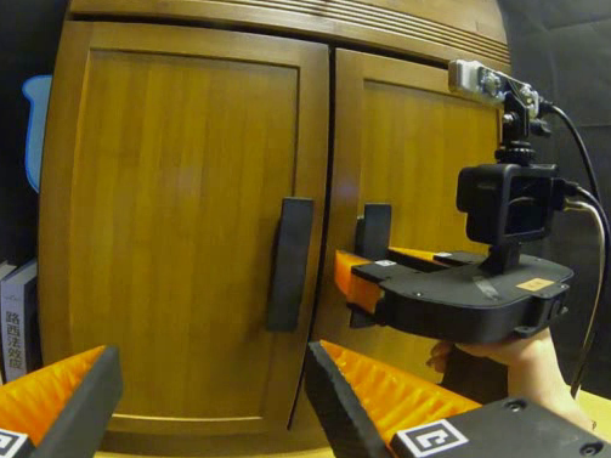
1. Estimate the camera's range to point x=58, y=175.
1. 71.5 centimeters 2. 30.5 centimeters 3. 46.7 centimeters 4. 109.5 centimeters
2.
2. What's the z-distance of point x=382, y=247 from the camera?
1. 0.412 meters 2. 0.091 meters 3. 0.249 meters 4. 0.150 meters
1.
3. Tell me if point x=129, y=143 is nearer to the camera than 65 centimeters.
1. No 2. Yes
2.
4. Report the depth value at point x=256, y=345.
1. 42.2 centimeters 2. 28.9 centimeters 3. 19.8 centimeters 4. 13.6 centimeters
1.
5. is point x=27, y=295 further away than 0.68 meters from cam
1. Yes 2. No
2.
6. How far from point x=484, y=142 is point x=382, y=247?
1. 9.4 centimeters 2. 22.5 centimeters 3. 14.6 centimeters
2.
